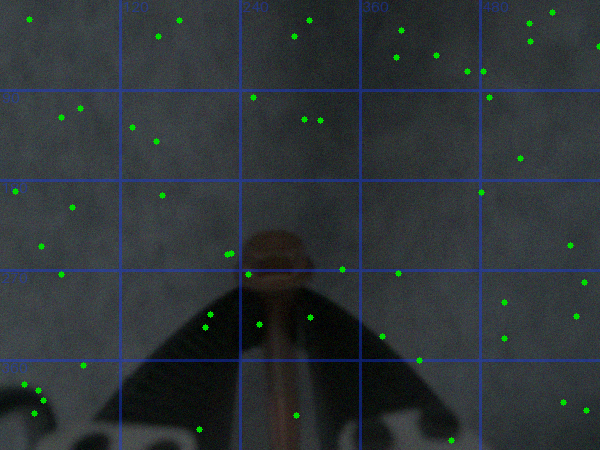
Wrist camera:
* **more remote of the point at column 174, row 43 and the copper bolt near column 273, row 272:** point at column 174, row 43
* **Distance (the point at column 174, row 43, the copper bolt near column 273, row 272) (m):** 0.102
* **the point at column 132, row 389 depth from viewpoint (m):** 0.084
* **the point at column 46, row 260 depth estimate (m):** 0.191
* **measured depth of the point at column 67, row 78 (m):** 0.163
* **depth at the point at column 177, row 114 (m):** 0.169
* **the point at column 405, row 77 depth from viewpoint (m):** 0.167
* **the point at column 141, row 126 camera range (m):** 0.170
